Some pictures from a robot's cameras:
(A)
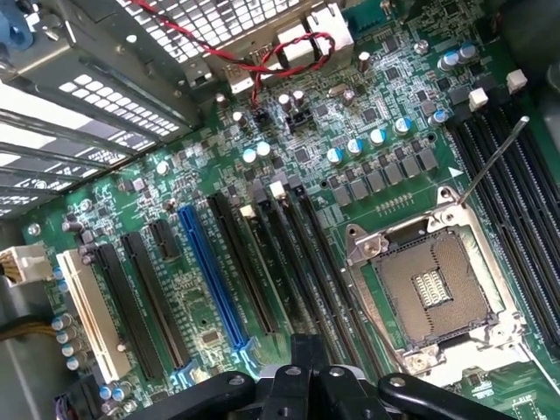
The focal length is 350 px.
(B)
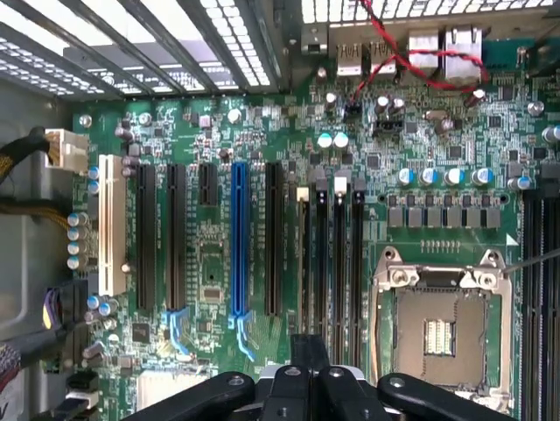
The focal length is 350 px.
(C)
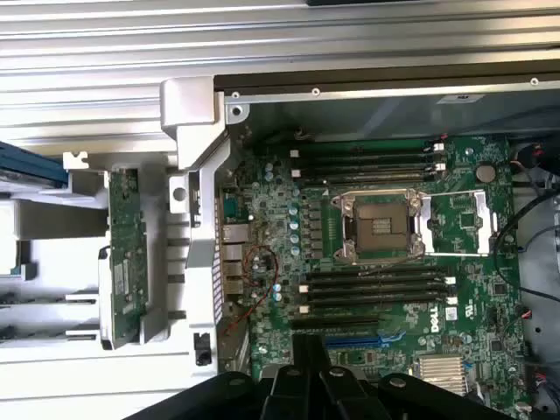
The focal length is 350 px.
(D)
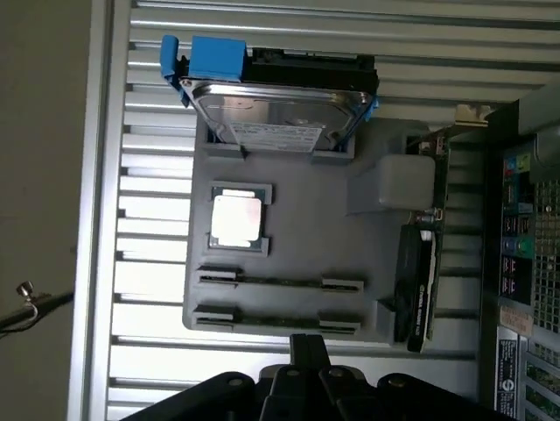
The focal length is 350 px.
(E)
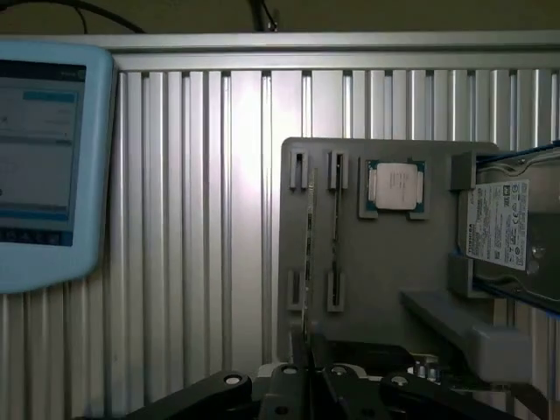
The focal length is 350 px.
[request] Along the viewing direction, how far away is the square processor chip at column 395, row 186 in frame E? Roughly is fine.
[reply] 314 mm
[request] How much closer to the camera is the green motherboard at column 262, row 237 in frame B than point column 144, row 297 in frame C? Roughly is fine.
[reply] 141 mm
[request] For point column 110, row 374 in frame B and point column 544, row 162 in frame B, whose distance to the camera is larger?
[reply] point column 110, row 374 in frame B
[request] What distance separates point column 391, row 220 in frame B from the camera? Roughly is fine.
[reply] 196 mm
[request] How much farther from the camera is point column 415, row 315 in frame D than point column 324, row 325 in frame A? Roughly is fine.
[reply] 42 mm
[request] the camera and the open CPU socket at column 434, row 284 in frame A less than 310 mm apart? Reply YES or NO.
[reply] YES
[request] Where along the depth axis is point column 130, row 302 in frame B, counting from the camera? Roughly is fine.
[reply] 223 mm
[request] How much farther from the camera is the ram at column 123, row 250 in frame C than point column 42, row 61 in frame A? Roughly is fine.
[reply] 207 mm
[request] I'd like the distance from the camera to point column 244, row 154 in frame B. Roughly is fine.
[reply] 212 mm
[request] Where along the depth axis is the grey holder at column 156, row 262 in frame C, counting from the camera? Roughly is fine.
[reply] 374 mm
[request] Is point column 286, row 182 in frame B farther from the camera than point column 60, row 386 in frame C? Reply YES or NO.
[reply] NO
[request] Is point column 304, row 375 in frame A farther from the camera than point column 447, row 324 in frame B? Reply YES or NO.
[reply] NO
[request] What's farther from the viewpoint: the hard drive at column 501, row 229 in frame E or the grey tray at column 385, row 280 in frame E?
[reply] the grey tray
